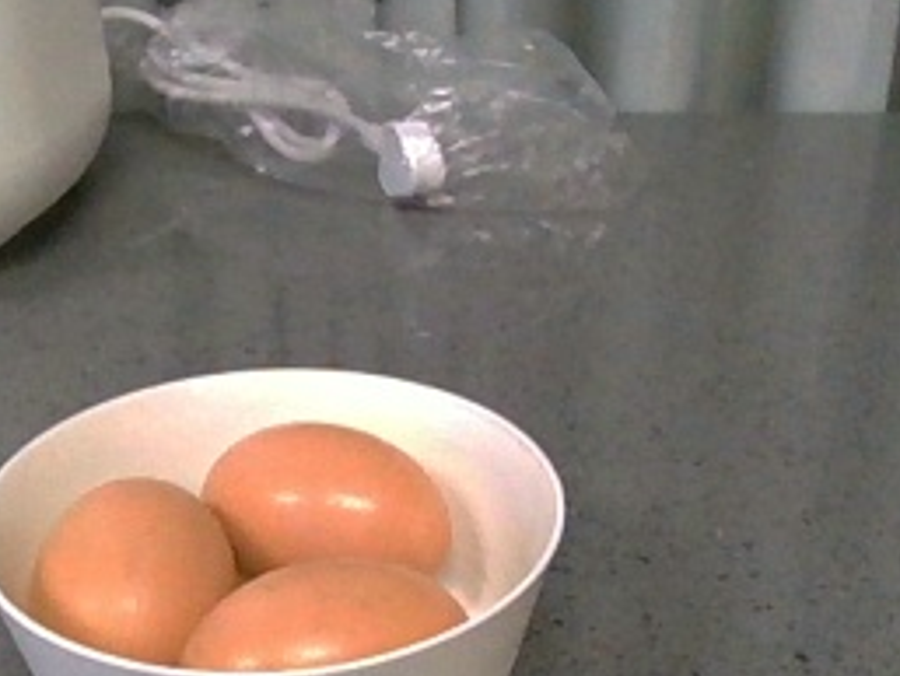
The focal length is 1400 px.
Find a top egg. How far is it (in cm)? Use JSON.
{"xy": [299, 488], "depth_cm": 29.9}
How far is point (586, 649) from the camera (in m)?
0.314
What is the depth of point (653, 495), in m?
0.374
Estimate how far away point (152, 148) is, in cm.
65.8
